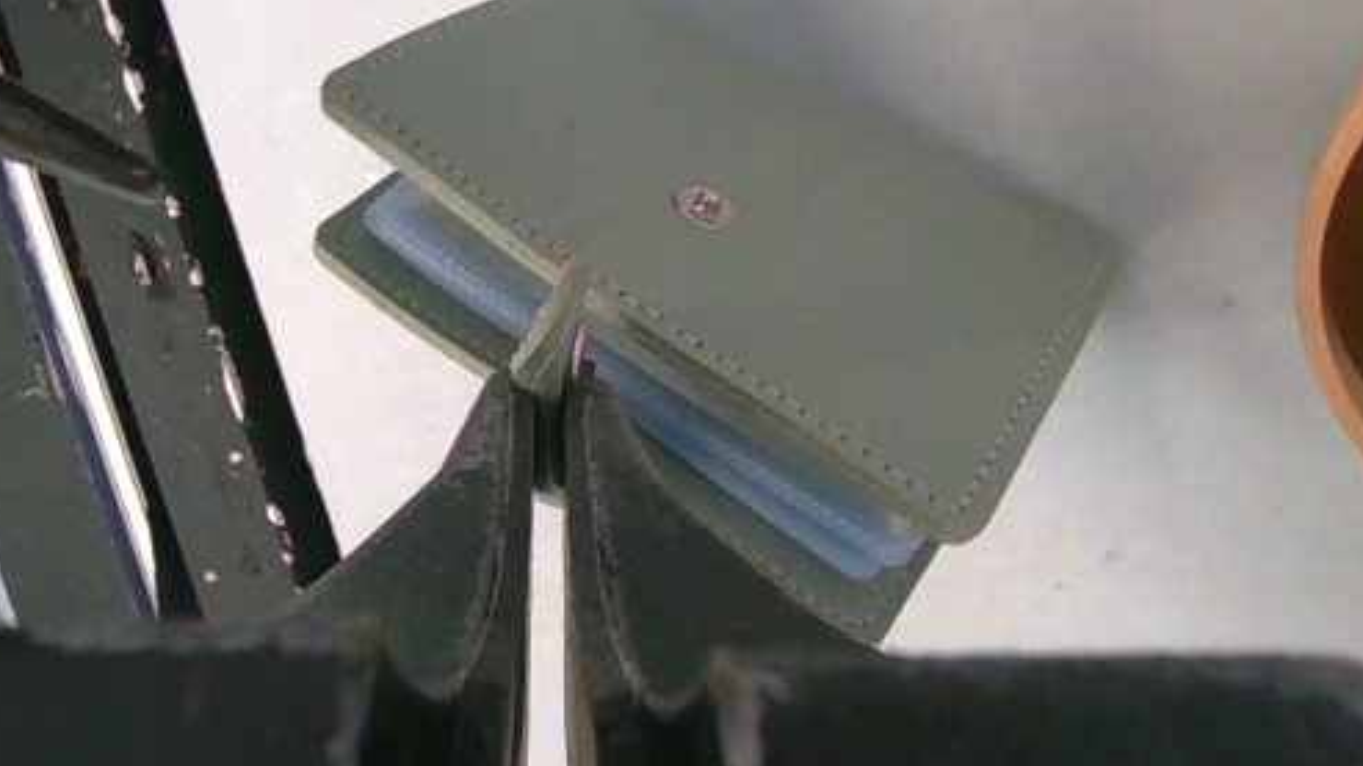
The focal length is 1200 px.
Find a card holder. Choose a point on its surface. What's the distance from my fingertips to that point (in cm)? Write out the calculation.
Where the fingertips would meet: at (550, 398), depth ≈ 14.9 cm
Card holder: at (850, 288), depth ≈ 16.4 cm
Forward = object depth - fingertip depth = 16.4 - 14.9 = 1.5 cm
Right of the fingertips ≈ 4.1 cm
Down from the fingertips ≈ -1.3 cm
Total distance = sqrt(forward^2 + right^2 + down^2) = sqrt(1.5^2 + 4.1^2 + (-1.3)^2) = 4.6 cm
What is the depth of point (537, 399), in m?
0.133
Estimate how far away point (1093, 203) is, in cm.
19.2
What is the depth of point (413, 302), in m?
0.177
